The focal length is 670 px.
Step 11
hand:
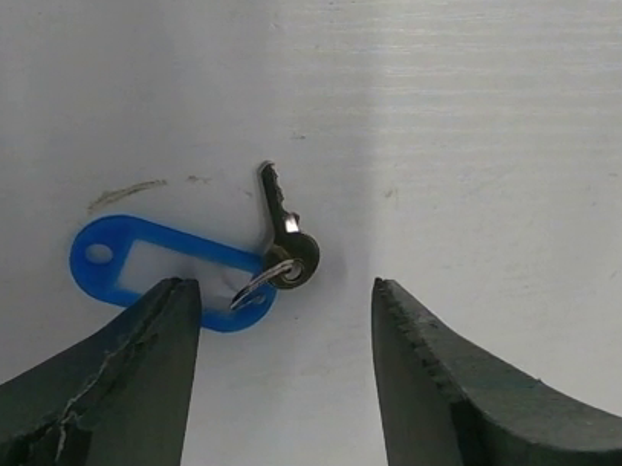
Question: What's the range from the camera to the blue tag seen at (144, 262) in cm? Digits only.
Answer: 15.2

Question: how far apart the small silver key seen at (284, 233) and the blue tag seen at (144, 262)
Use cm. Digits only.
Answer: 3.3

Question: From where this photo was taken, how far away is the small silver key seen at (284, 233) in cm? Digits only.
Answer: 15.3

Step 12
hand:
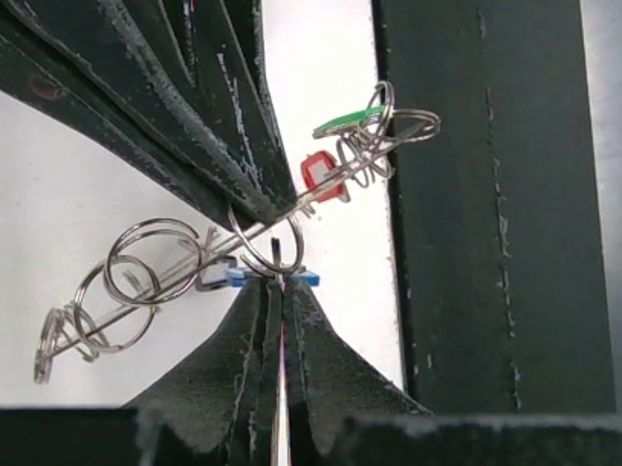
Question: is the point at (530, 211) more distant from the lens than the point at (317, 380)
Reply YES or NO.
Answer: YES.

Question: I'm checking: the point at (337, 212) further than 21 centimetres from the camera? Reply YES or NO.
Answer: YES.

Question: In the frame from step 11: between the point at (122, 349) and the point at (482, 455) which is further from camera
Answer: point at (122, 349)

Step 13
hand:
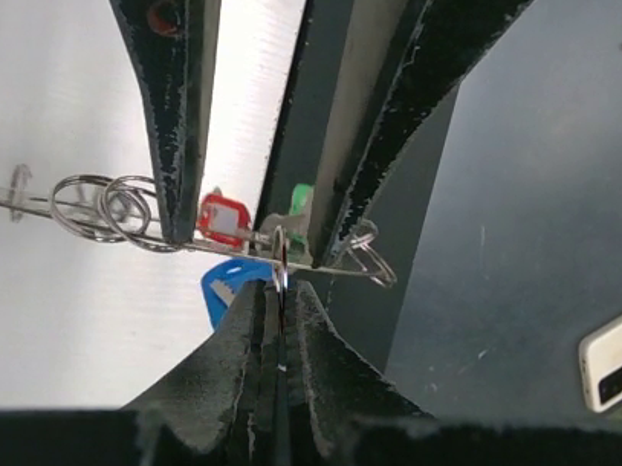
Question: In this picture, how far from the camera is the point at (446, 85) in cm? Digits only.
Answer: 9.3

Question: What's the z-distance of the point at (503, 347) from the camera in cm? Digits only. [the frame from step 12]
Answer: 40.4

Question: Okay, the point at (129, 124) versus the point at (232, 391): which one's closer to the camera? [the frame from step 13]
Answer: point at (232, 391)

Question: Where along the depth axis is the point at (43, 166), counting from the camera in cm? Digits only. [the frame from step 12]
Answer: 35.5

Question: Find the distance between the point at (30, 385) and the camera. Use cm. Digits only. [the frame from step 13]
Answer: 40.1

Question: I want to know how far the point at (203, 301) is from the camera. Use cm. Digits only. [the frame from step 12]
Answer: 37.1

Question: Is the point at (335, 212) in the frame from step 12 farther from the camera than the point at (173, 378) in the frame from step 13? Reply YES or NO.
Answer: YES.

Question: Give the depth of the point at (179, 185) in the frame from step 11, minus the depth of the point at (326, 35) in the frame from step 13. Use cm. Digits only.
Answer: -29.3

